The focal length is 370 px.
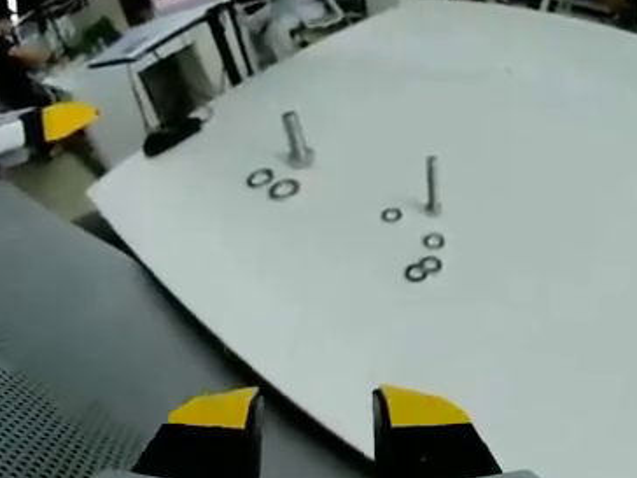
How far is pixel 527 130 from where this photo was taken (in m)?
0.410

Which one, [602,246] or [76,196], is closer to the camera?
[602,246]

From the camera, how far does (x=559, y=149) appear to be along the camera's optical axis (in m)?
0.372

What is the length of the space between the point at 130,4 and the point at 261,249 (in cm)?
503.7

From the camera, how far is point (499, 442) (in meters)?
0.192

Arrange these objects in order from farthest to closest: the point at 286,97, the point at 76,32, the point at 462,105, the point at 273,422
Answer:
the point at 76,32, the point at 286,97, the point at 462,105, the point at 273,422

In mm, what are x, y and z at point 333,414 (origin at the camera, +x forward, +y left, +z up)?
(235, -11, -120)

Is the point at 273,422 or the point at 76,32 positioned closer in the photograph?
the point at 273,422

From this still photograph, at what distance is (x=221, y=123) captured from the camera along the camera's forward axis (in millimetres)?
605

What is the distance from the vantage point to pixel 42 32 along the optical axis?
3.201 metres

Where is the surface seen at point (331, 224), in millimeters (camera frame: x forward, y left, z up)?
(366, -13, 14)

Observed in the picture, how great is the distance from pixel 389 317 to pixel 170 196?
34.1cm

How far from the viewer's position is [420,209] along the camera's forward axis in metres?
0.353

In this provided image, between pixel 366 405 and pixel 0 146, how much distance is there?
0.355m

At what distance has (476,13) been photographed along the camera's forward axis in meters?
0.859

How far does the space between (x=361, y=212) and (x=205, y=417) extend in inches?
11.82

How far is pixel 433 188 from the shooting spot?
32.5 centimetres

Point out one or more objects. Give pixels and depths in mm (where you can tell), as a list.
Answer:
- thin stud (433,196): 332 mm
- white table (630,244)
- thick threaded stud (294,139): 427 mm
